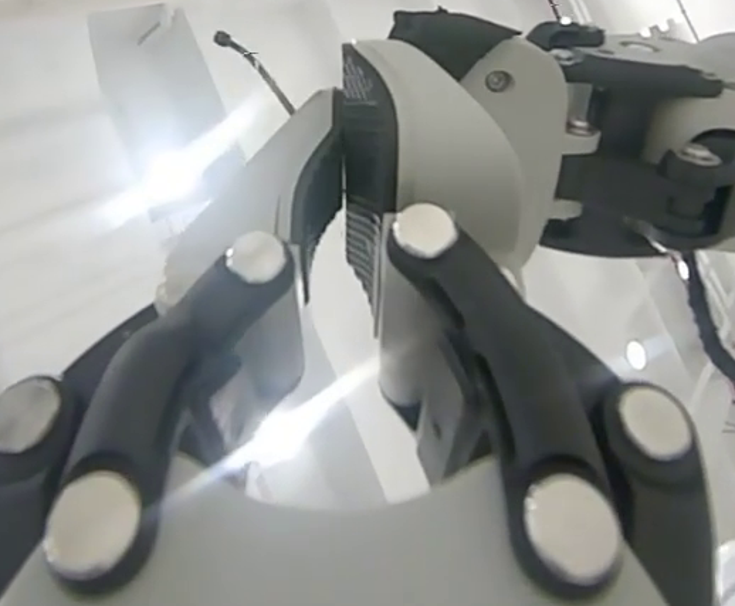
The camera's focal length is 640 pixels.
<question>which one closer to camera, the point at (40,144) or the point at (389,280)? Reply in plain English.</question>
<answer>The point at (389,280) is closest.</answer>
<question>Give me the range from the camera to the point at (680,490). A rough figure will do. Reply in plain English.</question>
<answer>I'd say 7cm.</answer>
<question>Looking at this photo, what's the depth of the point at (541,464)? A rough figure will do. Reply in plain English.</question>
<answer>The camera is 7cm from the point at (541,464).</answer>
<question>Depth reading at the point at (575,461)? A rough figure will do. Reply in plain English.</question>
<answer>The depth is 7cm.</answer>
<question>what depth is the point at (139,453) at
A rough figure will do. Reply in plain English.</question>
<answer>The camera is 7cm from the point at (139,453).</answer>
